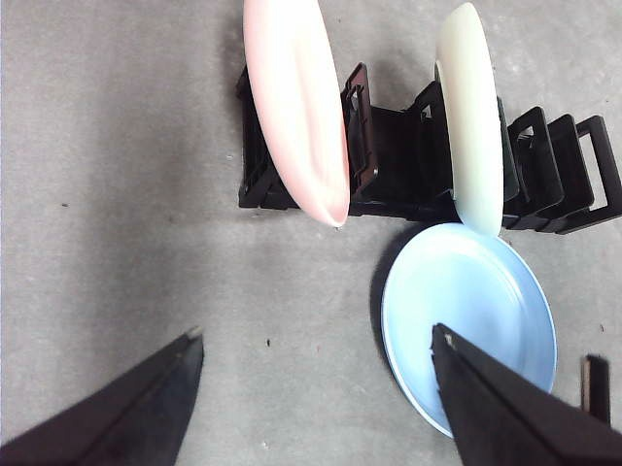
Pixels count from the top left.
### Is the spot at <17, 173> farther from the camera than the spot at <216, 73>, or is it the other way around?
The spot at <216, 73>

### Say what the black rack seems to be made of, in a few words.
Black plastic or coated metal

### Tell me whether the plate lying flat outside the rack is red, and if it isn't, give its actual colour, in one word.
Blue

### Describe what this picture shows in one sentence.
A gripper's dark fingers reach in over a grey surface where a pink plate and a pale green plate stand in a black rack, with a light blue plate lying beside it.

